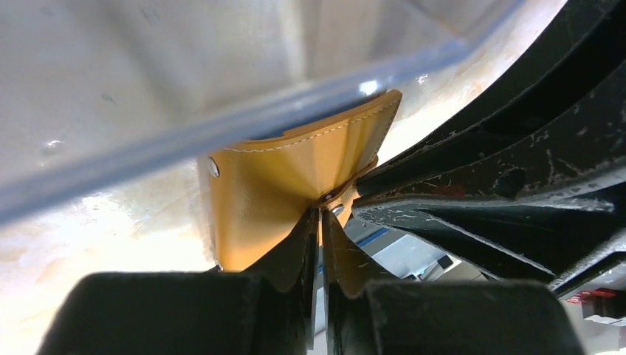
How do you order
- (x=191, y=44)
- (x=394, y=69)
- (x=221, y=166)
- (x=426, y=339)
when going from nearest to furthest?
(x=426, y=339)
(x=191, y=44)
(x=221, y=166)
(x=394, y=69)

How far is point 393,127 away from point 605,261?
101 mm

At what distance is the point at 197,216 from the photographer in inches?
5.20

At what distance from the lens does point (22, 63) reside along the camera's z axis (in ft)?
0.21

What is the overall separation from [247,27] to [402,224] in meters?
0.10

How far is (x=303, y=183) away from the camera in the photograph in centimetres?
12.6

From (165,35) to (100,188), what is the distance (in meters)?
0.05

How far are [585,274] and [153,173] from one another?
0.14 metres

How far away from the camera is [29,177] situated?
0.08 metres

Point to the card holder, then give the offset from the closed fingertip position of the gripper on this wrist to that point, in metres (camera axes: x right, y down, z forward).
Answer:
(280, 193), offset (-0.014, -0.013, -0.025)

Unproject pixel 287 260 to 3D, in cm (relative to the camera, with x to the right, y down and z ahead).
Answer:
(-0.8, 2.3, 8.7)

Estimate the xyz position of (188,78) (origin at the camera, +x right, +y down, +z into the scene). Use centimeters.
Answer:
(-3.4, -2.6, 8.4)

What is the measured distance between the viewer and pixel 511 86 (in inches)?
3.78

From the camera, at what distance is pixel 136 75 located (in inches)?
3.01

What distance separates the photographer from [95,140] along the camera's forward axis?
8.3 centimetres

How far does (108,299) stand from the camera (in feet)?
0.10

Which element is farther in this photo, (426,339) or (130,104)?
(130,104)
